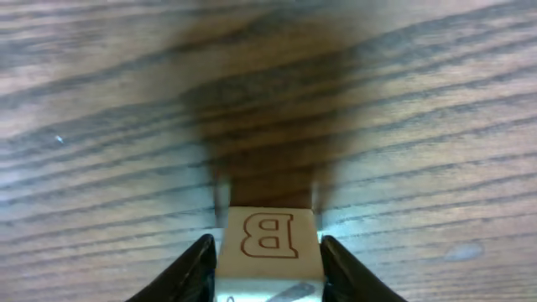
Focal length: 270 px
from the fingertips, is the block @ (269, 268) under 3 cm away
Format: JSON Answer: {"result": true}
